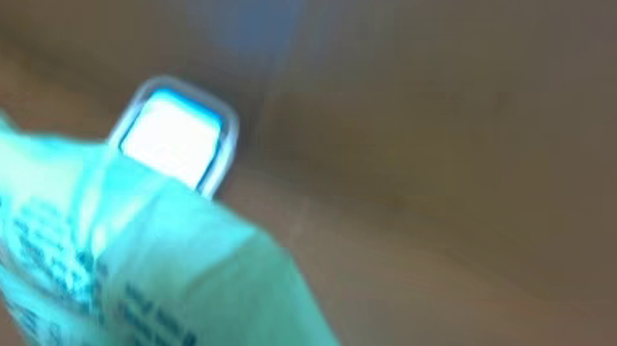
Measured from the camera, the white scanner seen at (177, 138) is 39.0 centimeters away.
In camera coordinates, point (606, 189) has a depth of 43.1 centimeters.
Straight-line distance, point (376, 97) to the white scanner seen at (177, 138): 15.7 centimeters.
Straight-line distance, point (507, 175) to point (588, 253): 12.3 centimeters.
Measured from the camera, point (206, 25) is 41.0 centimeters away.
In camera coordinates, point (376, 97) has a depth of 42.0 centimeters.
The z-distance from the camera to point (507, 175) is 45.0 centimeters.
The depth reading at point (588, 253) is 50.3 centimeters.
